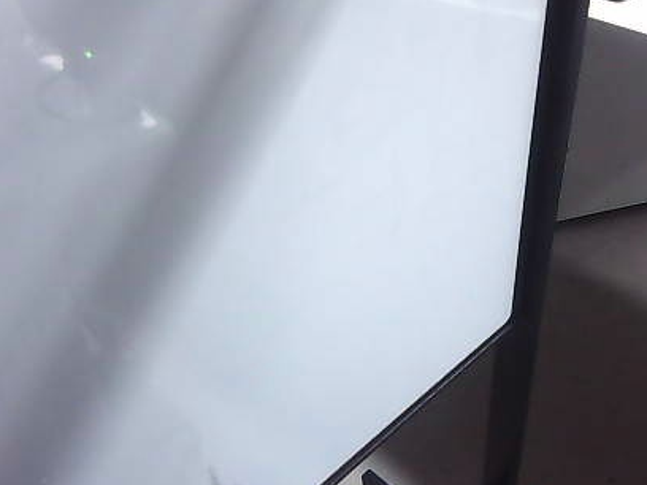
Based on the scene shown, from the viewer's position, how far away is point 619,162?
5.779 ft

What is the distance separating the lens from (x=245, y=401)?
46.8cm

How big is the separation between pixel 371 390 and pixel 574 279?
50.08 inches

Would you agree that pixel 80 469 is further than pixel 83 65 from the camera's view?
Yes

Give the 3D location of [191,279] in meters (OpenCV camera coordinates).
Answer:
(-0.071, 0.020, 0.388)

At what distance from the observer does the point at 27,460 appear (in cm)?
36.4

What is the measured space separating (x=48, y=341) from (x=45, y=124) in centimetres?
10.6

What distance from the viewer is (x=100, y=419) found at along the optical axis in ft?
1.265

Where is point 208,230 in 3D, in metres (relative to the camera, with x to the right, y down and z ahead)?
(-0.061, -0.006, 0.382)

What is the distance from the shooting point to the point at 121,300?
36.1 centimetres

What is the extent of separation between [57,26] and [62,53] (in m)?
0.010

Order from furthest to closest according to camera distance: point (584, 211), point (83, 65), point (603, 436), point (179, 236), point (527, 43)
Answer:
point (584, 211), point (603, 436), point (527, 43), point (179, 236), point (83, 65)

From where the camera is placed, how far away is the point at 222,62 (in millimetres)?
343

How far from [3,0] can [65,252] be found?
11.1cm

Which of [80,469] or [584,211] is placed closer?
[80,469]

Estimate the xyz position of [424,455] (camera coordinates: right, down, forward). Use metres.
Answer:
(0.193, 0.409, 1.372)

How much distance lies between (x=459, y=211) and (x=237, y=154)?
239 millimetres

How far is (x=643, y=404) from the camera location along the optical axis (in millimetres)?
1422

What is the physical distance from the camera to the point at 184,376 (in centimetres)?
41.7

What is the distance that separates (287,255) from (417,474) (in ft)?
3.354

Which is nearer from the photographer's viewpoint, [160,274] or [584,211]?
[160,274]

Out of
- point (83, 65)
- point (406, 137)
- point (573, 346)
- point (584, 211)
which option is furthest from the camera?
point (584, 211)

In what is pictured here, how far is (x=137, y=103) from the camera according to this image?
1.052ft
